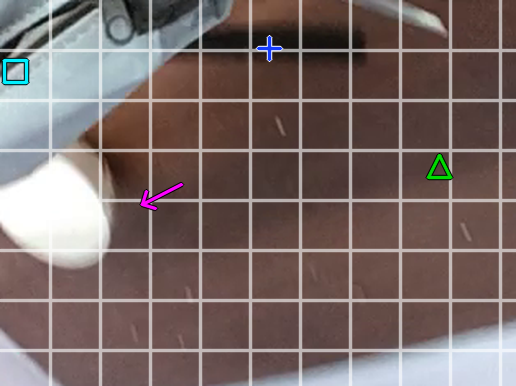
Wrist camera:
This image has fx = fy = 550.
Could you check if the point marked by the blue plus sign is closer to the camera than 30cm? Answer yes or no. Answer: No
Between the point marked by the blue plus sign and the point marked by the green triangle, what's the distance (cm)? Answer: 15.6cm
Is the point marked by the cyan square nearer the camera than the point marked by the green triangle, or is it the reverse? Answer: The point marked by the cyan square
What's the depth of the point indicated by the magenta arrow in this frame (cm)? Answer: 49.4cm
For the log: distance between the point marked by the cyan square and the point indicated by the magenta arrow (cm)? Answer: 37.0cm
